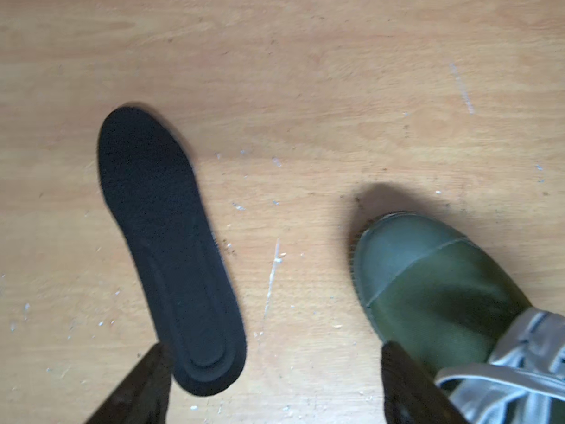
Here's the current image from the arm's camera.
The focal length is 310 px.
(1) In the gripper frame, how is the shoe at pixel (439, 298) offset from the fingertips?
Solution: The gripper should go 0.116 metres right, 0.074 metres down and 0.091 metres forward.
